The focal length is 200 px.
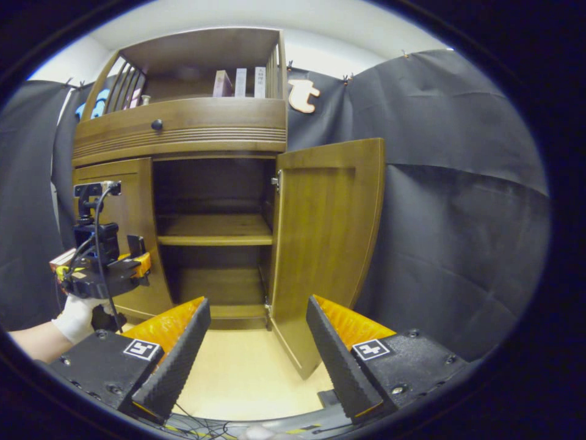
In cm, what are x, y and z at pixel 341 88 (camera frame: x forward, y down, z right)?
(103.9, -102.1, 39.3)

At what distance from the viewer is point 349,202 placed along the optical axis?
0.719 ft

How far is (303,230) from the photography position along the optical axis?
334 mm

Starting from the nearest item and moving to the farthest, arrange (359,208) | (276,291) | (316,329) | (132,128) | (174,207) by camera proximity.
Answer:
(316,329)
(359,208)
(132,128)
(276,291)
(174,207)

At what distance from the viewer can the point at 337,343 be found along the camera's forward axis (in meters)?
0.084

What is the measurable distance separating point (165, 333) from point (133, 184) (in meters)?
0.416

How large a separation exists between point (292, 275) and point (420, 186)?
0.677 metres

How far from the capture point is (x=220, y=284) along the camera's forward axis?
0.677 metres

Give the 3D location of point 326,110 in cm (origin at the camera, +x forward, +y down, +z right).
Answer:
(102.4, -75.7, 24.2)

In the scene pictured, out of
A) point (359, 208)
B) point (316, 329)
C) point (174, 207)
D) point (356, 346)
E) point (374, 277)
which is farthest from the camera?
point (374, 277)

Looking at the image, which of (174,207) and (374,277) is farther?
(374,277)

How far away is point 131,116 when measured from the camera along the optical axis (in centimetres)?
27.2

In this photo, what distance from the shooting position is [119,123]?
26.2 centimetres

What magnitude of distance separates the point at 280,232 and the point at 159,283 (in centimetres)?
36.3

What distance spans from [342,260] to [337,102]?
1254 mm

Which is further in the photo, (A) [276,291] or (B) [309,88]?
(B) [309,88]

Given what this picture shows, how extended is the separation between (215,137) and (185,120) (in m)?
0.088

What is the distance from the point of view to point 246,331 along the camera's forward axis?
0.555 meters

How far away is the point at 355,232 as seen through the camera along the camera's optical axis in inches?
8.25

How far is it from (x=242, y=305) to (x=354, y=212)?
0.543m

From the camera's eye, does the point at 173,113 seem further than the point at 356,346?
Yes

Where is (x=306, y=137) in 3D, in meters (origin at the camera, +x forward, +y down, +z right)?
(1.003, -0.517, 0.093)

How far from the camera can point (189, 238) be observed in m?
0.424
